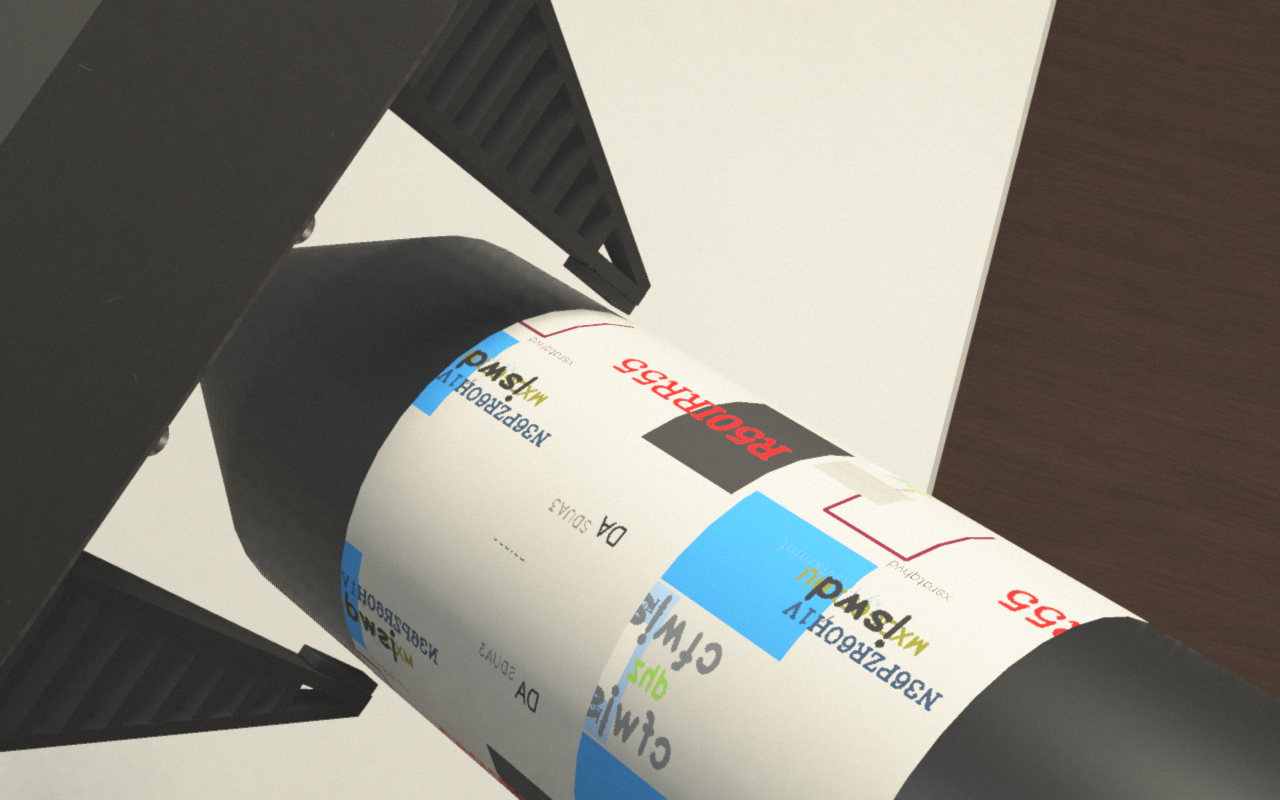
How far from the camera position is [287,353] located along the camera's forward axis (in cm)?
33.9

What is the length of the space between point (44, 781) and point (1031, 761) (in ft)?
1.406

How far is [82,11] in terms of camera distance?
0.736 ft

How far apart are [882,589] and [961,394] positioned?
1.248 metres

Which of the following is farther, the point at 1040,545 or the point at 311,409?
the point at 1040,545

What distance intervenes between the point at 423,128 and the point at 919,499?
9.2cm

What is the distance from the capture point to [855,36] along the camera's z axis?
0.697 meters

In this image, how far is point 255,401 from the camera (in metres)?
0.340

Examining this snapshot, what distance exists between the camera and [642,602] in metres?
0.279

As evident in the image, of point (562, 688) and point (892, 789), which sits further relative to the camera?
point (562, 688)

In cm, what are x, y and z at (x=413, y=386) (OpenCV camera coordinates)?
(-3.7, -0.2, 32.1)

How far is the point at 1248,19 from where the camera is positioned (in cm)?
162.0

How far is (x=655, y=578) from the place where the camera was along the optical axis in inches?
11.03

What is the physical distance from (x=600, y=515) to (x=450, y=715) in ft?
0.149

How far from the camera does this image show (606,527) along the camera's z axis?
0.289 metres

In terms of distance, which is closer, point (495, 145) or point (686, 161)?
point (495, 145)

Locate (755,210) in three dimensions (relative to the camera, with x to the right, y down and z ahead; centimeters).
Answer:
(3.9, -6.4, 67.2)

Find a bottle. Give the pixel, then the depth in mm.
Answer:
(670,564), 280 mm
